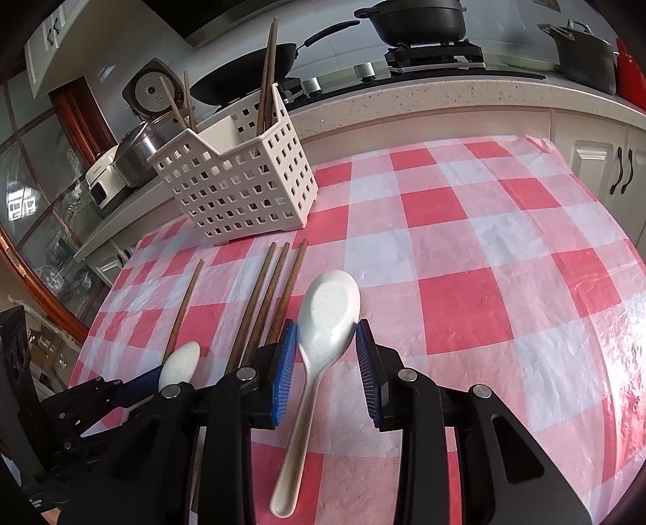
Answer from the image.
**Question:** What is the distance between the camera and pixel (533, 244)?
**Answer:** That's 145 mm.

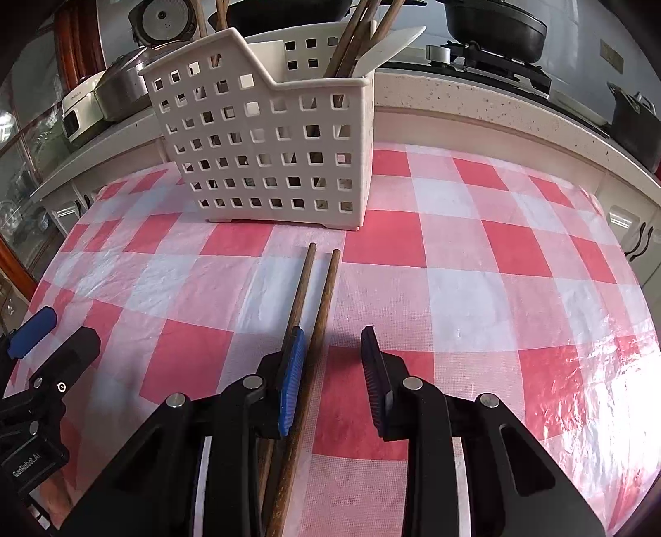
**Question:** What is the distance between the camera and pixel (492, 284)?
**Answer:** That's 147 mm.

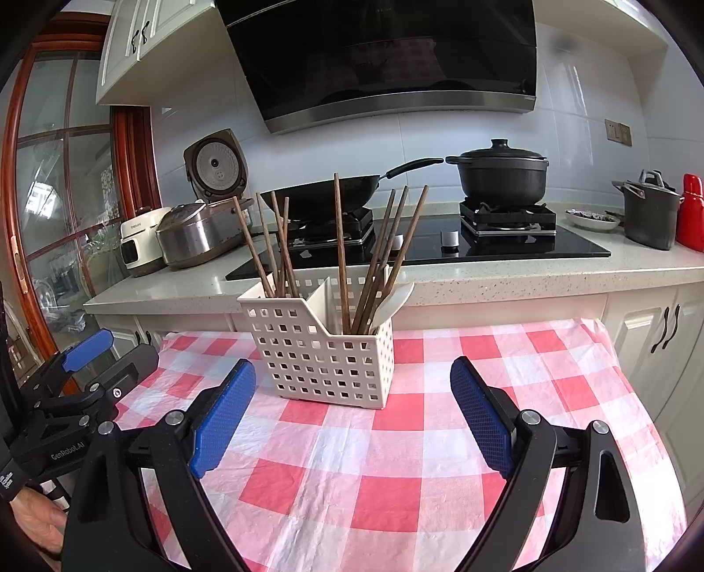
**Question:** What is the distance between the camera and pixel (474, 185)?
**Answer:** That's 547 mm.

